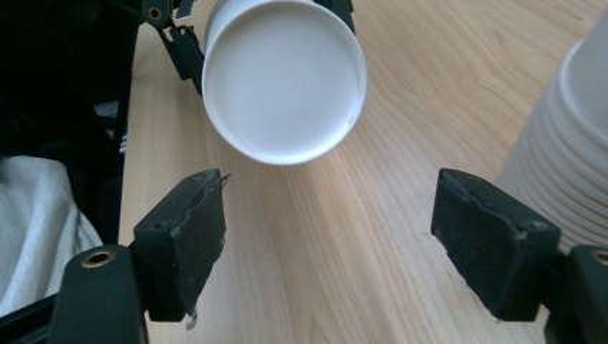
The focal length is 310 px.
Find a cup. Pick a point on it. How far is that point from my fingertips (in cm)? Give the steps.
Where the fingertips would meet: pixel (328, 190), depth ≈ 11.2 cm
Cup: pixel (284, 83), depth ≈ 10.9 cm
Forward = object depth − fingertip depth = 10.9 − 11.2 = -0.3 cm
Right of the fingertips ≈ -1.5 cm
Down from the fingertips ≈ -3.7 cm
Total distance = √(forward² + right² + down²) = √((-0.3)² + (-1.5)² + (-3.7)²) = 4.0 cm
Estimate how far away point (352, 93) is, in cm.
11.2
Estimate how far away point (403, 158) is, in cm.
22.0
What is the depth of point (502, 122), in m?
0.218
